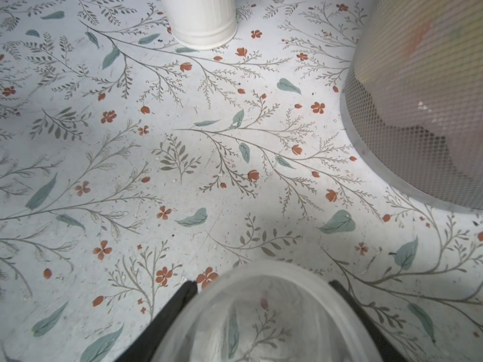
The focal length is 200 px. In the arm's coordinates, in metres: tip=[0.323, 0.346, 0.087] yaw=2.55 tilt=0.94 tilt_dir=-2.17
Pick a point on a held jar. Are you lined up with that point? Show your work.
Held jar: pixel (265, 319)
Where the gripper would land, going straight down: (263, 292)
Gap right in the picture ≈ 0.002 m
Gap up in the picture ≈ -0.017 m
Picture right, in the arm's axes = (cos(yaw), sin(yaw)) = (cos(2.55), sin(2.55)) = (-0.830, 0.558)
Picture up, in the arm's axes = (-sin(yaw), cos(yaw)) = (-0.558, -0.830)
Move = gap right × picture right + gap up × picture up = 0.002 × (-0.830, 0.558) + (-0.017) × (-0.558, -0.830) = (0.008, 0.015) m
Target = tip + move = (0.323, 0.346) + (0.008, 0.015) = (0.331, 0.361) m
Length of the move = √(0.008² + 0.015²) = 0.017 m
Lined up (within 0.02 m)? 0.017 < 0.02, so yes
